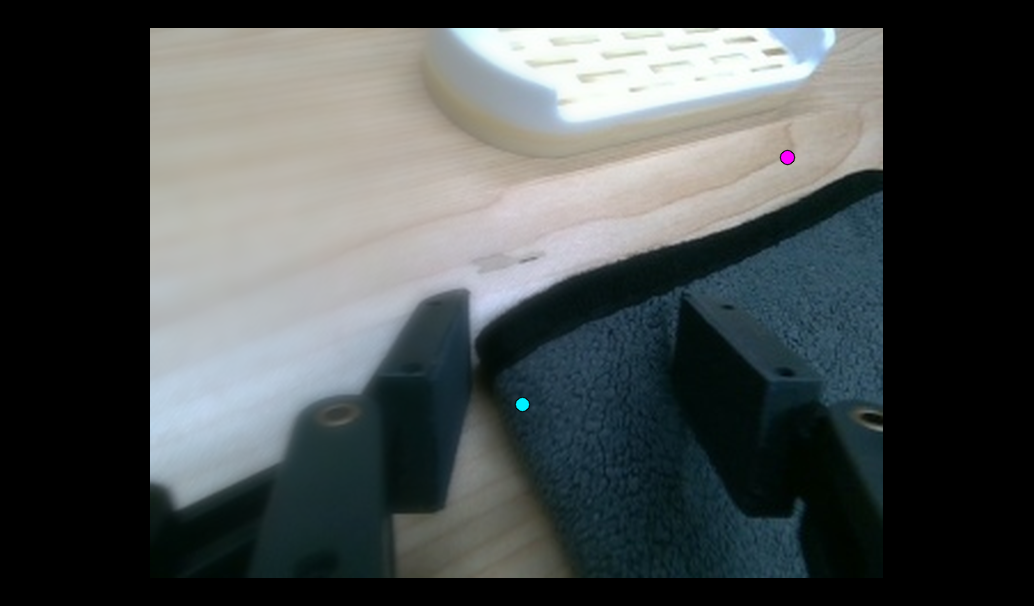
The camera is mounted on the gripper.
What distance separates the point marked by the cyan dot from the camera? 10 cm
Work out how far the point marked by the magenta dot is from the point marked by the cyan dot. 15 cm
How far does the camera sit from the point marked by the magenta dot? 19 cm
